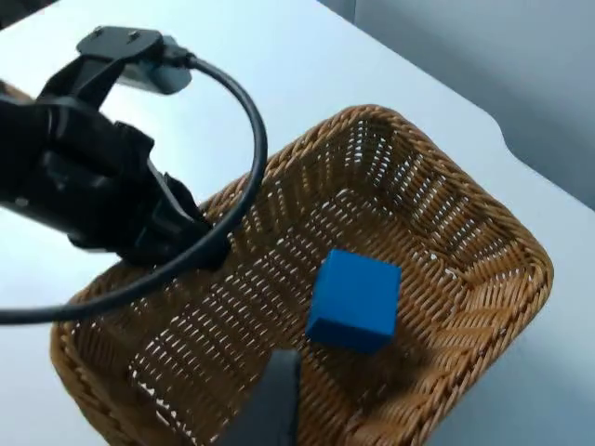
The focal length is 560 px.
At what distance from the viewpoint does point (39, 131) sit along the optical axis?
246 millimetres

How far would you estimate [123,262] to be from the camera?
36.9cm

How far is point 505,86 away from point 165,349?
0.461m

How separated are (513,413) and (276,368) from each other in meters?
0.408

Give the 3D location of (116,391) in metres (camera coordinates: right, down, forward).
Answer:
(-0.117, 0.099, 0.371)

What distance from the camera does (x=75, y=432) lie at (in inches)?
17.36

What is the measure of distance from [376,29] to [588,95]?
0.950ft

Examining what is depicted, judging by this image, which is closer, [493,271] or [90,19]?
[493,271]

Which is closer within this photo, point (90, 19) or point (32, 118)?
point (32, 118)

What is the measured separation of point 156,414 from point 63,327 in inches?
4.24

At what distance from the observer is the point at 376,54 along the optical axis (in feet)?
2.189

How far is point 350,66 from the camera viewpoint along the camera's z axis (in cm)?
65.6

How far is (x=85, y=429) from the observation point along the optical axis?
0.443 metres

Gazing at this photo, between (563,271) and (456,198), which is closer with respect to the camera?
(456,198)

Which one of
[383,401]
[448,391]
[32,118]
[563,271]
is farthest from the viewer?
[563,271]

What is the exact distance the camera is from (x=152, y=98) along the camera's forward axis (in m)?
0.621

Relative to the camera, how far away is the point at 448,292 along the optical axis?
488 mm

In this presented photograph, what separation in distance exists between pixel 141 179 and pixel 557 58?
1.512 ft

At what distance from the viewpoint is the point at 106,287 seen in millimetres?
362

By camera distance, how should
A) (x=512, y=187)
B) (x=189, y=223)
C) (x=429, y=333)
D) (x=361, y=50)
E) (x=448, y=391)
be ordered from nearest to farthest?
(x=189, y=223) → (x=448, y=391) → (x=429, y=333) → (x=512, y=187) → (x=361, y=50)

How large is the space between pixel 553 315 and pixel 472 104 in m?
0.253

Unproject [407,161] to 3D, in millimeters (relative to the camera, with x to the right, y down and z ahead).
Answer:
(93, -66, 475)

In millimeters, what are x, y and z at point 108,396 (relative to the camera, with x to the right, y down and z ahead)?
(-112, 94, 340)
